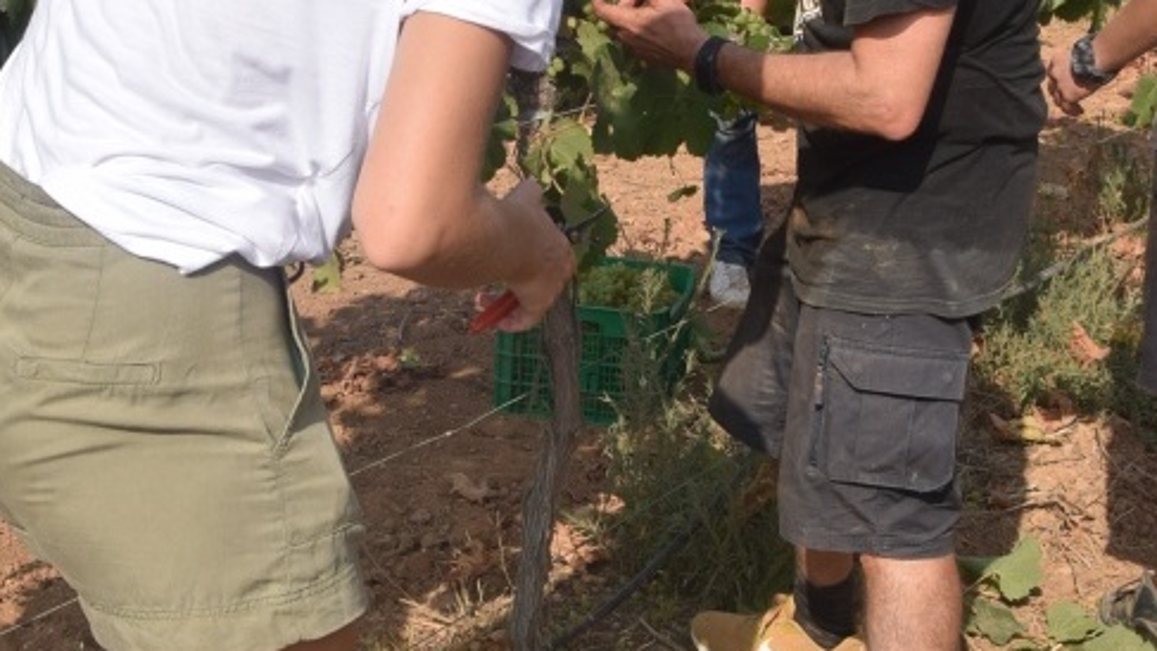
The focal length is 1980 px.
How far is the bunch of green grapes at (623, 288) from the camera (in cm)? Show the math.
Edge pixels: (576, 282), (684, 295)
True span ~ 27.2 cm
Span in pixels = sqrt((684 - 576)**2 + (295 - 282)**2) = 109 px
Depth = focal length * true span / span in pixels = 1980 * 27.2 / 109 = 494.1 cm
